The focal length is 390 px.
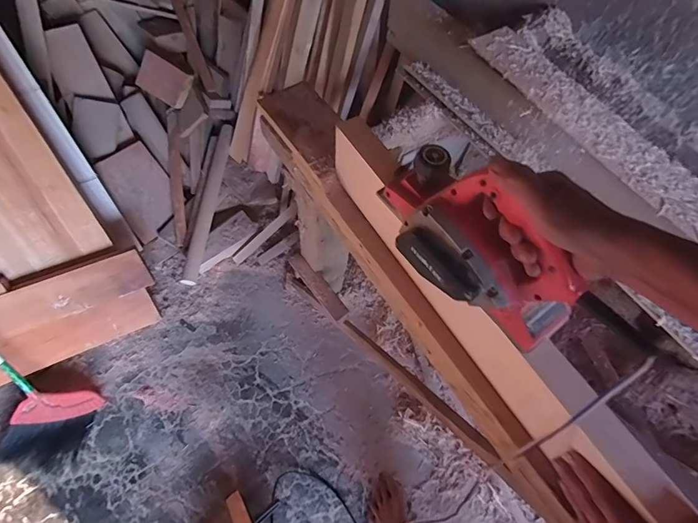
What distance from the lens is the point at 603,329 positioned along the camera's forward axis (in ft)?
3.504

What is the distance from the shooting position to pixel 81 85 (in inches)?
49.65

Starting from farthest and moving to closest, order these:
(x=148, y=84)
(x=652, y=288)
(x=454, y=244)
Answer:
(x=148, y=84), (x=454, y=244), (x=652, y=288)

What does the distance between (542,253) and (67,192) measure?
3.897 feet

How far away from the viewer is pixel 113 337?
1188mm

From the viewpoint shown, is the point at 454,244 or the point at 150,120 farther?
the point at 150,120

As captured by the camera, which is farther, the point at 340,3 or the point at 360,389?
the point at 360,389

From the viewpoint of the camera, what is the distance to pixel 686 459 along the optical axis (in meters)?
0.905

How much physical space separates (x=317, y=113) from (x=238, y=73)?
78.5cm

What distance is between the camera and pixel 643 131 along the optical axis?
0.840 metres

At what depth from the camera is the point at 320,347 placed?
1245mm

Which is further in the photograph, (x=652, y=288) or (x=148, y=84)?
(x=148, y=84)

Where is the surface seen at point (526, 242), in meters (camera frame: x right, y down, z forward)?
(0.172, -0.018, 0.379)

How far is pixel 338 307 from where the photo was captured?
1008mm

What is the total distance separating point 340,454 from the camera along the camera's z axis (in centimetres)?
110.5

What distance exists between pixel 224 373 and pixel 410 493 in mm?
628

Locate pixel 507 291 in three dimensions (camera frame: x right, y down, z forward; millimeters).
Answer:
(168, 32, 415)

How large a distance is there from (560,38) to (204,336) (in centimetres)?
124.6

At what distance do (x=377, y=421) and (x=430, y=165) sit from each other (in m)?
0.898

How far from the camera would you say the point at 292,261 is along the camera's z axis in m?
1.099

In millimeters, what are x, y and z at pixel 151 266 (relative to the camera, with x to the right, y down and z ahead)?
(-665, 16, 1318)

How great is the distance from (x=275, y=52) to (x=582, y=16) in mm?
806

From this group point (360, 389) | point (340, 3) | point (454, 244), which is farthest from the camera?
point (360, 389)
